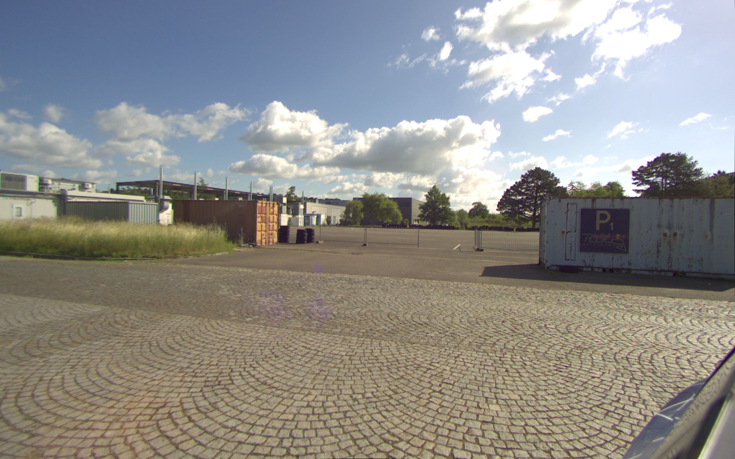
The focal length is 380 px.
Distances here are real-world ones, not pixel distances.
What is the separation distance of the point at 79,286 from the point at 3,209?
4143 centimetres

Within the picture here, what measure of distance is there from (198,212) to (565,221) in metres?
19.6

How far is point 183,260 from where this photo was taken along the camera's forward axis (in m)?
14.4

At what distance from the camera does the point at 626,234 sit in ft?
42.6

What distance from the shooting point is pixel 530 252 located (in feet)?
65.1

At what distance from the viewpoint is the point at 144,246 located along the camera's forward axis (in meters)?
15.6

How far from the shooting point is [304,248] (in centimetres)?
2050

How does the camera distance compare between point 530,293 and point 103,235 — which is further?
point 103,235

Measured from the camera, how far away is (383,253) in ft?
60.9

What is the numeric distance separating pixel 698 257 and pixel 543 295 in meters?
7.79

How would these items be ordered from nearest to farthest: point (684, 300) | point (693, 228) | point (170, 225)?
point (684, 300) < point (693, 228) < point (170, 225)

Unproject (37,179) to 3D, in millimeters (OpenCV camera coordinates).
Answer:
(-34482, -4610, 40280)

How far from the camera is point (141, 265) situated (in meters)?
12.7

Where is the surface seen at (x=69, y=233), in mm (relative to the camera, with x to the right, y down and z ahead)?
(-12892, 348, 16716)

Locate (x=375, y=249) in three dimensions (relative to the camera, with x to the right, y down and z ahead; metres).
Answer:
(0.68, 1.26, 20.43)

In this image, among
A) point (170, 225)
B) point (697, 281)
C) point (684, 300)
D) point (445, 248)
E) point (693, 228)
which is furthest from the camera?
point (445, 248)

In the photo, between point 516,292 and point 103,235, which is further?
point 103,235

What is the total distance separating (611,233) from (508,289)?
21.2 ft

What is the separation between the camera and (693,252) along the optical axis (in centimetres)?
1237

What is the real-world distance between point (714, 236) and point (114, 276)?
1788cm

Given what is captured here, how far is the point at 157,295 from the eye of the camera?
734 cm

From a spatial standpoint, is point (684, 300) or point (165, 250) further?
point (165, 250)

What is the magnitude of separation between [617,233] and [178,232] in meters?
17.9
